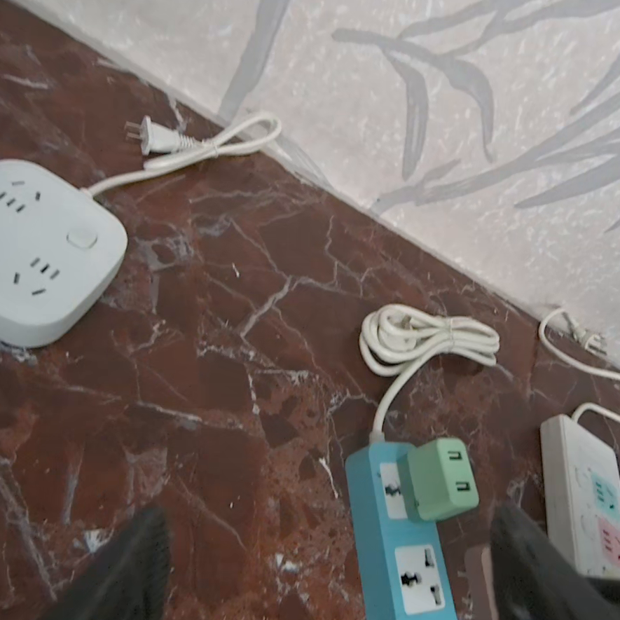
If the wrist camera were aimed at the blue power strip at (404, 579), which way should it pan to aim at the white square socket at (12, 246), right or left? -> left
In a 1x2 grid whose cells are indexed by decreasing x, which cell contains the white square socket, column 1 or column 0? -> column 1
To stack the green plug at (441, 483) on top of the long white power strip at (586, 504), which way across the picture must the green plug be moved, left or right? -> right
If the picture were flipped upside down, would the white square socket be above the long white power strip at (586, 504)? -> no
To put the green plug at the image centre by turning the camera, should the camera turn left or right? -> right
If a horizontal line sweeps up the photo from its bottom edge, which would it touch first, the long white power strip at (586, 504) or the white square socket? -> the long white power strip
